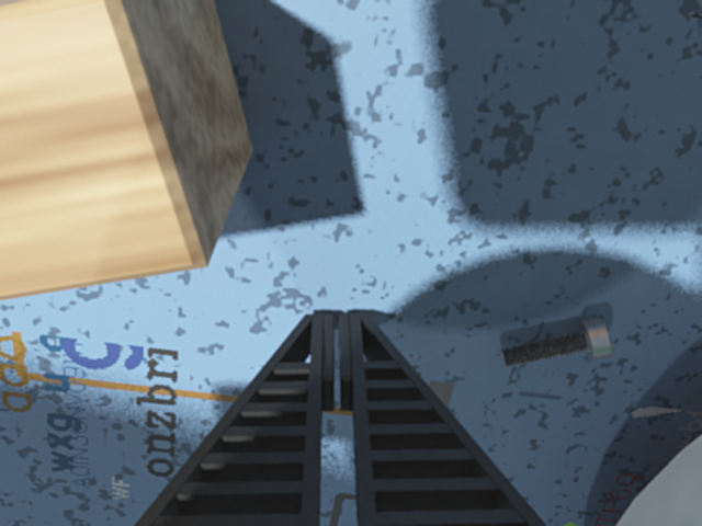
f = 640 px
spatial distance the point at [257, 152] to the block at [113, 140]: 4.5 cm
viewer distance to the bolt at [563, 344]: 11.9 cm
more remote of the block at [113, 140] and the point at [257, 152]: The point at [257, 152]
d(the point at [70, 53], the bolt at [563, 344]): 9.5 cm
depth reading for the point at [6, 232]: 6.6 cm
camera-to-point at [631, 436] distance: 13.6 cm
